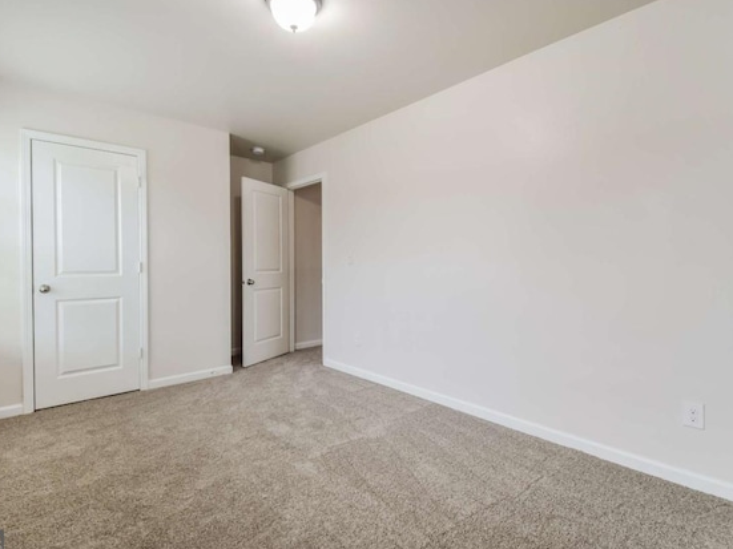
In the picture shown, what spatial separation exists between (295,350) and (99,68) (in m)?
3.34

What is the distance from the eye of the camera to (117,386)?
10.0ft

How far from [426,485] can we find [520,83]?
2.41 meters

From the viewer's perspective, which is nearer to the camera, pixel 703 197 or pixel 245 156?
pixel 703 197

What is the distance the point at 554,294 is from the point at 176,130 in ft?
10.8

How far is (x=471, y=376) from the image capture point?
2801 mm

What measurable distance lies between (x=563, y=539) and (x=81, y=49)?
3.48m

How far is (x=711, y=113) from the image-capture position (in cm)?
188

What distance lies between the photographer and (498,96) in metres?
2.59

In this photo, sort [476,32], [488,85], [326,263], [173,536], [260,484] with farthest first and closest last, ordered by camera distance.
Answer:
[326,263]
[488,85]
[476,32]
[260,484]
[173,536]

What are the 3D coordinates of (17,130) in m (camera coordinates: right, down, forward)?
(-2.47, -1.02, 2.58)

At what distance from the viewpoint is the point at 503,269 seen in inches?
102

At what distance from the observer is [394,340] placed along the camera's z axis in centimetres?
335

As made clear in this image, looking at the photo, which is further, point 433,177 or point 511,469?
point 433,177

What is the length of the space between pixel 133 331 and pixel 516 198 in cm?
313

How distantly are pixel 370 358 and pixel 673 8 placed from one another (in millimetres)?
2994

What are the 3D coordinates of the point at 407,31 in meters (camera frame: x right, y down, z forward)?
(0.22, -1.35, 2.15)

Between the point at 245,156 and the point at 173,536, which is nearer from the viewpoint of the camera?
the point at 173,536

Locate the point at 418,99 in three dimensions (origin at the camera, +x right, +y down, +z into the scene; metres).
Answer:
(0.40, -1.37, 3.04)

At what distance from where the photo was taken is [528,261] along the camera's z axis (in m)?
2.49

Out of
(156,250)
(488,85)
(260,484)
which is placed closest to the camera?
(260,484)

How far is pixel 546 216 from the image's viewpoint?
2.40 metres

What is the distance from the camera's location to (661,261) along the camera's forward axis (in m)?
2.01
